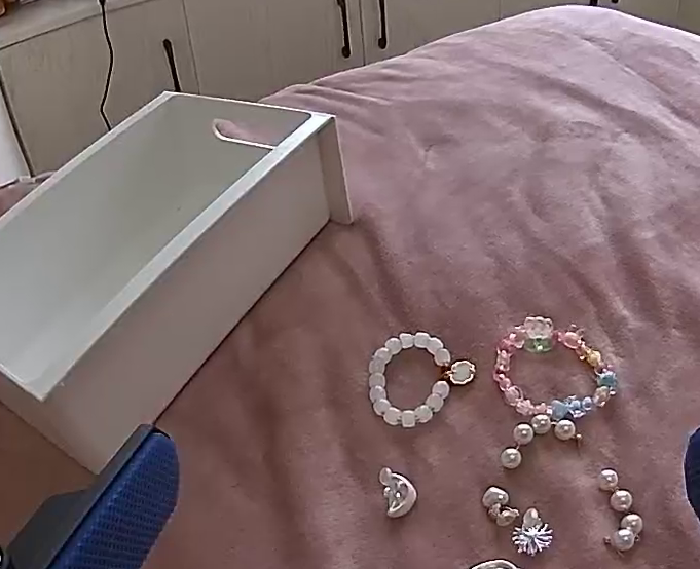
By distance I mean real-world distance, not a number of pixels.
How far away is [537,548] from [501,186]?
0.32m

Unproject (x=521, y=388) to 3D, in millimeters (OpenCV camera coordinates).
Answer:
(103, 64, 370)

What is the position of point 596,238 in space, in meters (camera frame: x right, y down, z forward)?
(0.187, -0.034, 0.455)

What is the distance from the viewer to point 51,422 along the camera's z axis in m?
0.33

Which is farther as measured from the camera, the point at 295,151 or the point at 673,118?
the point at 673,118

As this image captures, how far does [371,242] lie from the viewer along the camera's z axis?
491 mm

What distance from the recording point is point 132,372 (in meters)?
0.36

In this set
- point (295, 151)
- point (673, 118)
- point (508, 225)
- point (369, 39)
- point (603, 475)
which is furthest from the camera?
point (369, 39)

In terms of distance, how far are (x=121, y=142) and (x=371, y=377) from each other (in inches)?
11.26

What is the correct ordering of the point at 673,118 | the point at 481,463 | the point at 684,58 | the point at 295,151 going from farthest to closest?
1. the point at 684,58
2. the point at 673,118
3. the point at 295,151
4. the point at 481,463

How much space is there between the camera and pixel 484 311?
422 millimetres

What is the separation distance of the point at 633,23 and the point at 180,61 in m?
0.77

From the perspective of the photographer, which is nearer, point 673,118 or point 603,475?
point 603,475

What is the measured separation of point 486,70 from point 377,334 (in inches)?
16.04

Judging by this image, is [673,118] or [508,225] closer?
[508,225]

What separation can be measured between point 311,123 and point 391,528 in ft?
0.93

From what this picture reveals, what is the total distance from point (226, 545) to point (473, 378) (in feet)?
0.59

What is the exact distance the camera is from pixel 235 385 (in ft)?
1.33

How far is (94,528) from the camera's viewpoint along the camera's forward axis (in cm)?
8.8

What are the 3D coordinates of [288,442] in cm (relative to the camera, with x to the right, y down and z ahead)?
(-3.8, 9.4, 36.8)

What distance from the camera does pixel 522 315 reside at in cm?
41.2

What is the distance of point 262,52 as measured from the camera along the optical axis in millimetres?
1138

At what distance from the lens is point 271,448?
366 mm
